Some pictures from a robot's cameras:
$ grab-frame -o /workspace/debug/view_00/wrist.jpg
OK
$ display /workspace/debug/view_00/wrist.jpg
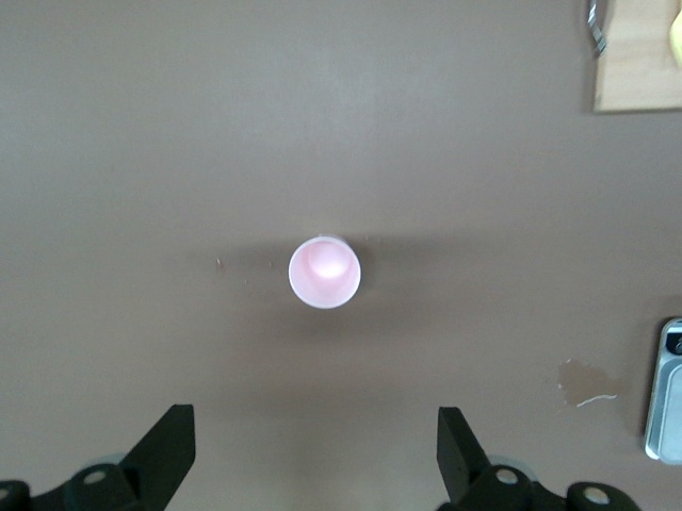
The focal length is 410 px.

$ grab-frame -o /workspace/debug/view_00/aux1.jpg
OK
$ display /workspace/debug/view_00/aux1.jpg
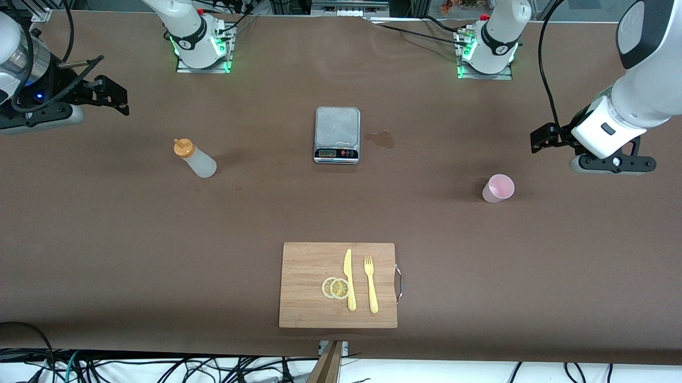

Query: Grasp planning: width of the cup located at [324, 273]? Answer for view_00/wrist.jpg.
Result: My estimate is 85 millimeters.
